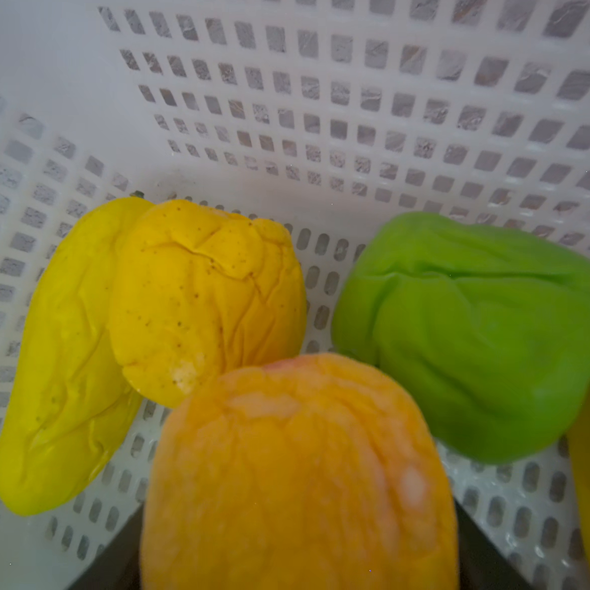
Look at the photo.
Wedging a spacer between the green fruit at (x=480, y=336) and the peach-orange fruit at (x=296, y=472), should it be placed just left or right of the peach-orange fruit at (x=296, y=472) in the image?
right
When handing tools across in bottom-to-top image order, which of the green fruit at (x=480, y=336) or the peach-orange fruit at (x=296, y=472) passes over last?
the green fruit
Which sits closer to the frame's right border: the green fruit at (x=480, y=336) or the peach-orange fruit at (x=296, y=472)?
the green fruit
